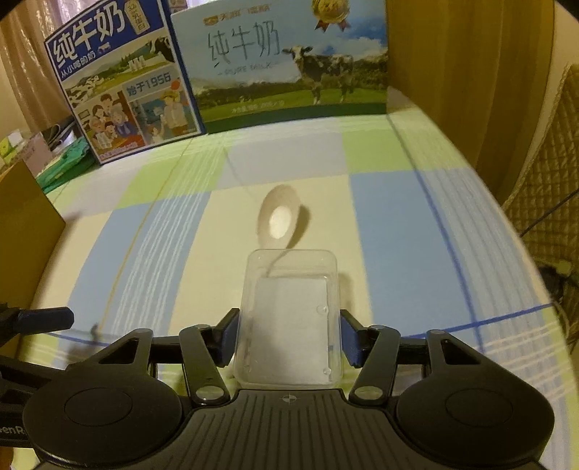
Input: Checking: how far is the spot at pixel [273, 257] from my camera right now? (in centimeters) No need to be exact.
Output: From the viewpoint of this photo, the spot at pixel [273, 257] is 15 cm away.
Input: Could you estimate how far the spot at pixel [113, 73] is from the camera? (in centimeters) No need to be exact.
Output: The distance between the lens and the spot at pixel [113, 73] is 27 cm.
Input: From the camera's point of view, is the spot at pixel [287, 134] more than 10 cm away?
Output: Yes.
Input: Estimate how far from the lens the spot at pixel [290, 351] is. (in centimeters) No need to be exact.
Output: The depth of the spot at pixel [290, 351] is 12 cm.
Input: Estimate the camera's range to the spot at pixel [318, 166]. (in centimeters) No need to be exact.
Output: The distance from the camera to the spot at pixel [318, 166] is 28 cm.
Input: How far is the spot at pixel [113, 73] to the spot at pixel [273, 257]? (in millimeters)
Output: The segment joining the spot at pixel [113, 73] and the spot at pixel [273, 257] has a length of 385 mm.
